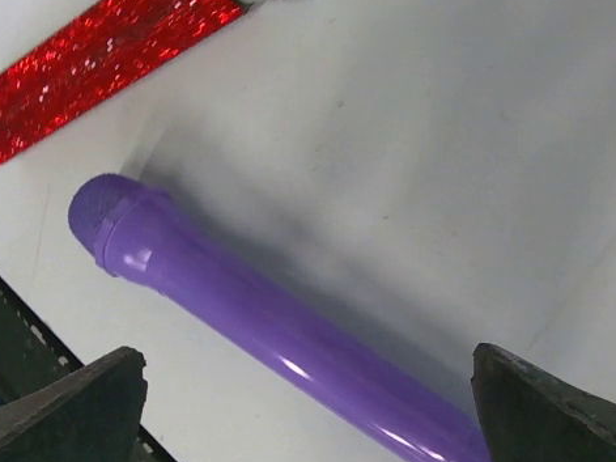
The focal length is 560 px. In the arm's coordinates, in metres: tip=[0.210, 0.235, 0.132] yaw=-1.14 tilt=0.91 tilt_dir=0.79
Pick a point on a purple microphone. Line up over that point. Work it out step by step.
Purple microphone: pixel (130, 225)
Going straight down, the gripper lands at: (413, 316)
Gap right in the image ≈ -0.120 m
Gap up in the image ≈ 0.041 m
Image right, in the arm's axes = (cos(yaw), sin(yaw)) = (cos(-1.14), sin(-1.14)) = (0.418, -0.909)
Image up, in the arm's axes = (-sin(yaw), cos(yaw)) = (0.909, 0.418)
Move = gap right * image right + gap up * image up = -0.120 * (0.418, -0.909) + 0.041 * (0.909, 0.418) = (-0.013, 0.126) m
Target = tip + move = (0.210, 0.235) + (-0.013, 0.126) = (0.197, 0.361) m
Distance to move = sqrt((-0.013)^2 + 0.126^2) = 0.127 m
Already lined up (within 0.02 m)? 0.127 >= 0.02, so no
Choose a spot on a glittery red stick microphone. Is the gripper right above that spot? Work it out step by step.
Glittery red stick microphone: pixel (168, 9)
Going straight down, the gripper lands at: (413, 316)
Gap right in the image ≈ -0.102 m
Gap up in the image ≈ 0.137 m
Image right, in the arm's axes = (cos(yaw), sin(yaw)) = (cos(-1.14), sin(-1.14)) = (0.418, -0.909)
Image up, in the arm's axes = (-sin(yaw), cos(yaw)) = (0.909, 0.418)
Move = gap right * image right + gap up * image up = -0.102 * (0.418, -0.909) + 0.137 * (0.909, 0.418) = (0.082, 0.150) m
Target = tip + move = (0.210, 0.235) + (0.082, 0.150) = (0.292, 0.385) m
Distance to move = sqrt(0.082^2 + 0.150^2) = 0.171 m
Lined up (within 0.02 m)? 0.171 >= 0.02, so no
